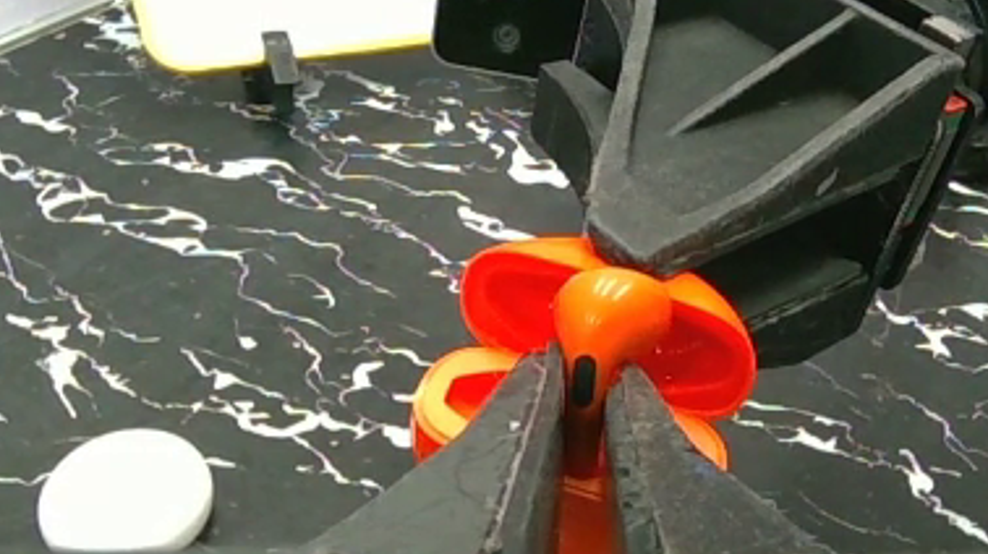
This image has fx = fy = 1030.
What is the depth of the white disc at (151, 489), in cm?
29.7
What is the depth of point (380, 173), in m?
0.491
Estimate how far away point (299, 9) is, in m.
0.528
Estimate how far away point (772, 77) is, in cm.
19.2
